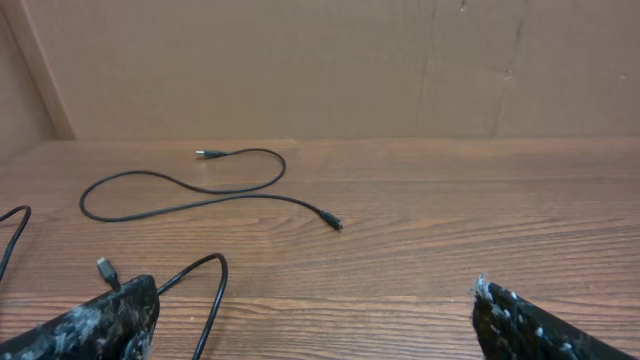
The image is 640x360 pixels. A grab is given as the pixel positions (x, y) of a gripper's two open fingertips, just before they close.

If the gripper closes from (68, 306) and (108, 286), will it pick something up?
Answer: No

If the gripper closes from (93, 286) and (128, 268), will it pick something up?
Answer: Yes

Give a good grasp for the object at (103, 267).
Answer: [[91, 283], [126, 265]]

